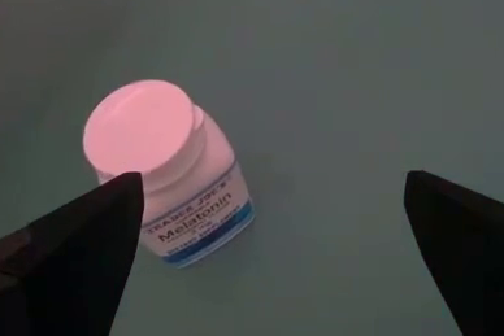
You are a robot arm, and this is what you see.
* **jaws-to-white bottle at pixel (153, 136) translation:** 3.7 centimetres to the left, 0.4 centimetres up and 2.9 centimetres forward
